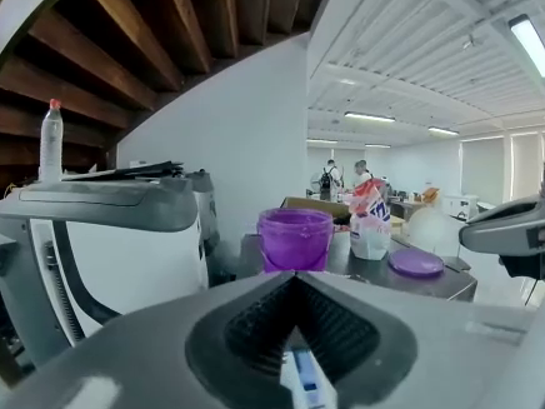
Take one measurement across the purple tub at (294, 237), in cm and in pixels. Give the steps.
Actual size ≈ 14.1 cm
Edges: (260, 240), (330, 240)
Apparent size = 330 − 260 = 70 px
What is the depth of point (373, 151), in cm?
496.3
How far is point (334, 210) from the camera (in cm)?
127.3
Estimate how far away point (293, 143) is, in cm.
163.6
